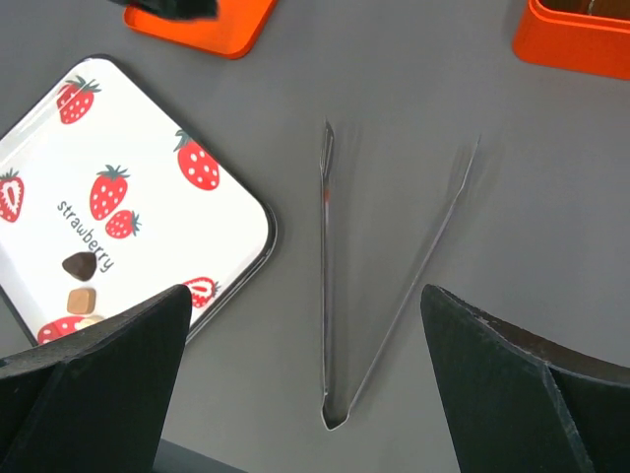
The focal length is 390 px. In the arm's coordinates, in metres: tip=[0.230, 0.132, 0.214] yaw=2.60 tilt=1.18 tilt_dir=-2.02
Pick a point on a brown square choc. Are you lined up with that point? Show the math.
Brown square choc: at (82, 300)
Going straight down, the gripper lands at: (355, 329)
Offset right in the picture ≈ -0.275 m
Offset up in the picture ≈ 0.029 m
Picture right, in the arm's axes = (cos(yaw), sin(yaw)) = (cos(2.60), sin(2.60)) = (-0.857, 0.516)
Picture up, in the arm's axes = (-sin(yaw), cos(yaw)) = (-0.516, -0.857)
Move = offset right × picture right + offset up × picture up = -0.275 × (-0.857, 0.516) + 0.029 × (-0.516, -0.857) = (0.221, -0.167) m
Target = tip + move = (0.230, 0.132) + (0.221, -0.167) = (0.451, -0.035) m
Distance to move = √(0.221² + (-0.167)²) = 0.277 m
Lined up (within 0.02 m)? 0.277 ≥ 0.02, so no
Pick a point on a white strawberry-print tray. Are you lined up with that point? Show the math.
White strawberry-print tray: at (103, 177)
Going straight down, the gripper lands at: (355, 329)
Offset right in the picture ≈ -0.278 m
Offset up in the picture ≈ 0.167 m
Picture right, in the arm's axes = (cos(yaw), sin(yaw)) = (cos(2.60), sin(2.60)) = (-0.857, 0.516)
Picture up, in the arm's axes = (-sin(yaw), cos(yaw)) = (-0.516, -0.857)
Move = offset right × picture right + offset up × picture up = -0.278 × (-0.857, 0.516) + 0.167 × (-0.516, -0.857) = (0.152, -0.287) m
Target = tip + move = (0.230, 0.132) + (0.152, -0.287) = (0.382, -0.155) m
Distance to move = √(0.152² + (-0.287)²) = 0.325 m
Lined up (within 0.02 m)? 0.325 ≥ 0.02, so no
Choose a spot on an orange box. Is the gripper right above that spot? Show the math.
Orange box: at (228, 34)
Going straight down, the gripper lands at: (355, 329)
Offset right in the picture ≈ -0.136 m
Offset up in the picture ≈ 0.330 m
Picture right, in the arm's axes = (cos(yaw), sin(yaw)) = (cos(2.60), sin(2.60)) = (-0.857, 0.516)
Picture up, in the arm's axes = (-sin(yaw), cos(yaw)) = (-0.516, -0.857)
Move = offset right × picture right + offset up × picture up = -0.136 × (-0.857, 0.516) + 0.330 × (-0.516, -0.857) = (-0.054, -0.353) m
Target = tip + move = (0.230, 0.132) + (-0.054, -0.353) = (0.176, -0.221) m
Distance to move = √((-0.054)² + (-0.353)²) = 0.357 m
Lined up (within 0.02 m)? 0.357 ≥ 0.02, so no
